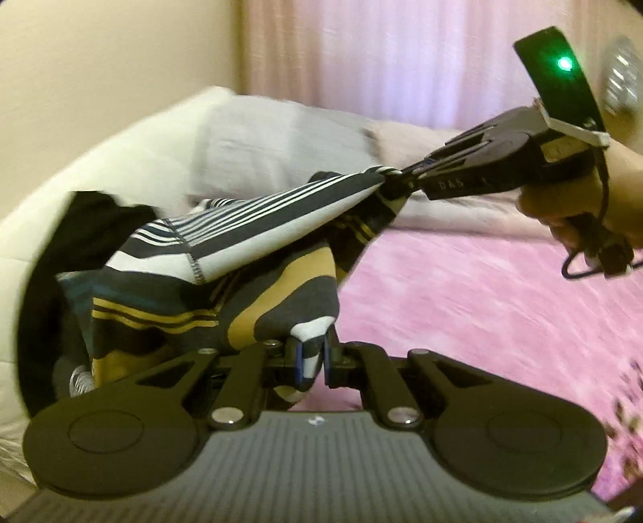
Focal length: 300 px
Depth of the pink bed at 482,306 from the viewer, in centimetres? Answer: approximately 52.4 centimetres
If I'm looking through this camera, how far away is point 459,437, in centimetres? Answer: approximately 4.7 centimetres
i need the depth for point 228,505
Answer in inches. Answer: approximately 1.3 inches
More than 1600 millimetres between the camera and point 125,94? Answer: no
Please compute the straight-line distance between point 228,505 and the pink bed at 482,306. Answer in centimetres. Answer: approximately 60.0 centimetres
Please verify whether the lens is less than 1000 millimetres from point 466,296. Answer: yes
